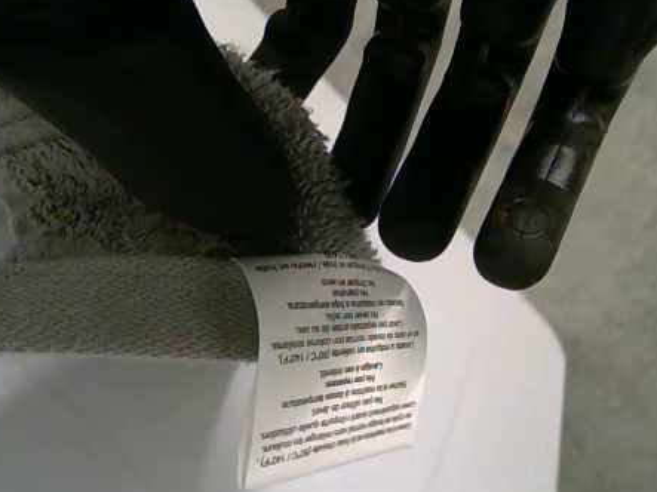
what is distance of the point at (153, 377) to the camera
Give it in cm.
Around 30.0 centimetres
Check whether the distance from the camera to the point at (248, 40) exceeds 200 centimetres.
Nope
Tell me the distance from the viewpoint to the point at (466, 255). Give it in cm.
Around 68.5 centimetres
